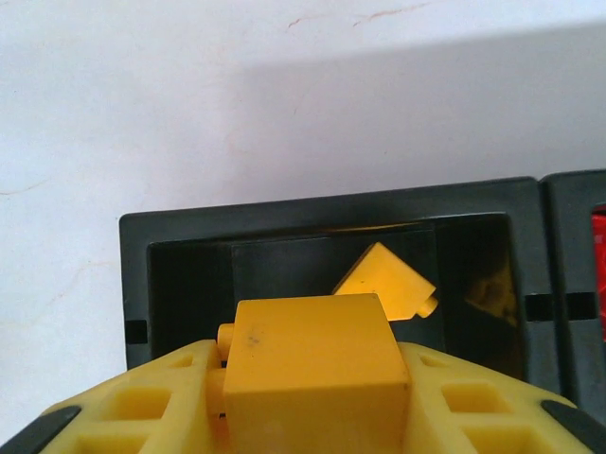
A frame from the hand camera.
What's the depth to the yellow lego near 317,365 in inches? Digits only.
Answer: 3.0
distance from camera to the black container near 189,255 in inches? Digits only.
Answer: 5.5
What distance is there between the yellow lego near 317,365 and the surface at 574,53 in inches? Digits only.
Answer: 7.4
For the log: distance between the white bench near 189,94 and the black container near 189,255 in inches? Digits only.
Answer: 3.8
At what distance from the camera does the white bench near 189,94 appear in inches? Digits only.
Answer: 7.5
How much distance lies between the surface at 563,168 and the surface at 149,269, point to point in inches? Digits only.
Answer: 7.1
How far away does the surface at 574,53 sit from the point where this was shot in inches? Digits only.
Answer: 6.7
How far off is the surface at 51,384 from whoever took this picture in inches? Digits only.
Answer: 7.7
